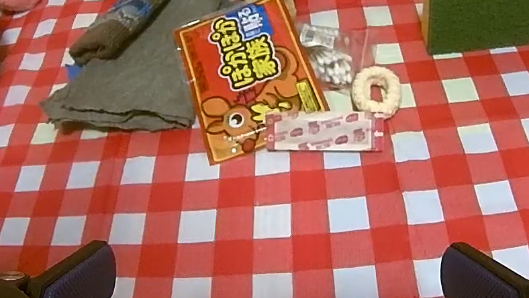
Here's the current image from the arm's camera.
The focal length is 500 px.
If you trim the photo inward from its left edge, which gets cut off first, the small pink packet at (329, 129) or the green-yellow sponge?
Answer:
the small pink packet
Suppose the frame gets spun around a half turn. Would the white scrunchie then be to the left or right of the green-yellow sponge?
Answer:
right
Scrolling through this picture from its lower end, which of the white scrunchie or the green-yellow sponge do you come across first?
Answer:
the white scrunchie
